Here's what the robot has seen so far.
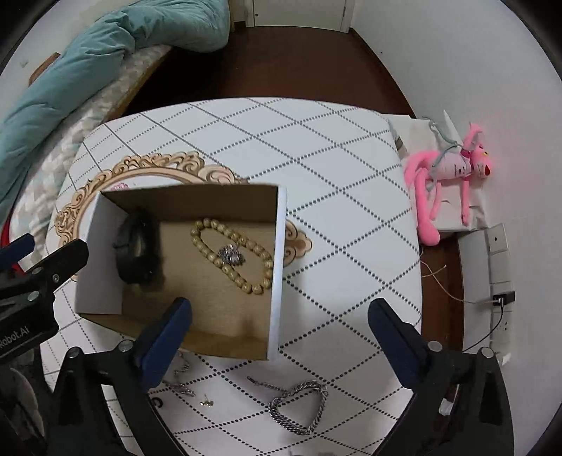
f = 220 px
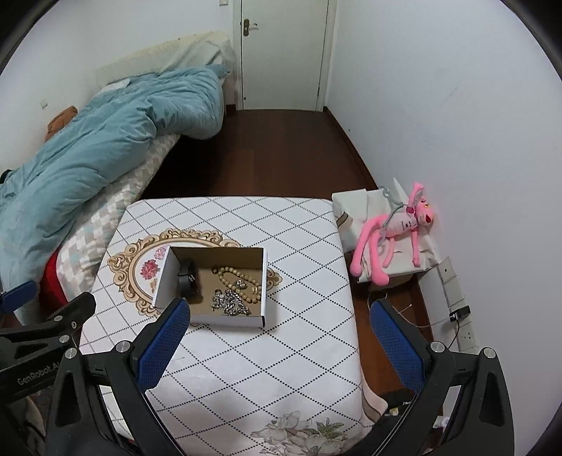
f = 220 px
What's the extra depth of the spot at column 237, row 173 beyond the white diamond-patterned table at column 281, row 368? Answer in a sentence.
From the viewpoint, the spot at column 237, row 173 is farther than the white diamond-patterned table at column 281, row 368 by approximately 100.5 centimetres.
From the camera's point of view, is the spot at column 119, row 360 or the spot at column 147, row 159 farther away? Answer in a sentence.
As for the spot at column 147, row 159 and the spot at column 119, row 360, the farther away is the spot at column 147, row 159.
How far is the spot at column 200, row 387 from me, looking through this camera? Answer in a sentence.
The camera sees the spot at column 200, row 387 at a depth of 27.6 centimetres.
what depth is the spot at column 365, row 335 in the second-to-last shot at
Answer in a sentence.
Seen from the camera, the spot at column 365, row 335 in the second-to-last shot lies at a depth of 18.7 centimetres.
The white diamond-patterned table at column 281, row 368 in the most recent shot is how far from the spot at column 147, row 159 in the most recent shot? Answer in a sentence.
Measured in 3D, the distance from the spot at column 147, row 159 in the most recent shot to the white diamond-patterned table at column 281, row 368 in the most recent shot is 78.6 centimetres.
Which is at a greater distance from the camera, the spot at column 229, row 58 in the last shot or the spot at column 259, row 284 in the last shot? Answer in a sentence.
From the camera's viewpoint, the farther of the spot at column 229, row 58 in the last shot and the spot at column 259, row 284 in the last shot is the spot at column 229, row 58 in the last shot.
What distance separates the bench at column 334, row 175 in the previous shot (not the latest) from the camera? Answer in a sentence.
The distance between the camera and the bench at column 334, row 175 in the previous shot (not the latest) comes out to 23.6 centimetres.
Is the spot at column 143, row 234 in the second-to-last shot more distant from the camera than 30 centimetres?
nope
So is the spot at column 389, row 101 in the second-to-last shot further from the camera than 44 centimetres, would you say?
yep
